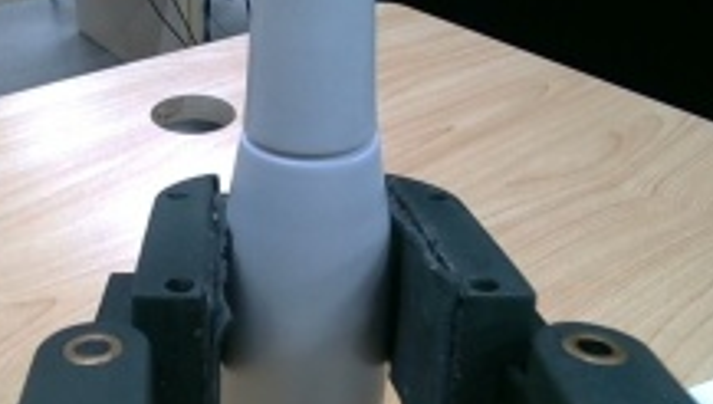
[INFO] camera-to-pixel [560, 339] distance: 7.8 cm.
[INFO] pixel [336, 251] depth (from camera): 9.2 cm.
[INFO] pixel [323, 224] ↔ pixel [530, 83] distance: 41.7 cm.
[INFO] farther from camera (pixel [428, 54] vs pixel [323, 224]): Pixel [428, 54].
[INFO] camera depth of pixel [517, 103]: 45.7 cm.
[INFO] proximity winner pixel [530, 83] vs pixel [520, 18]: Pixel [530, 83].
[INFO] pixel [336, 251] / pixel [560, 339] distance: 2.8 cm.
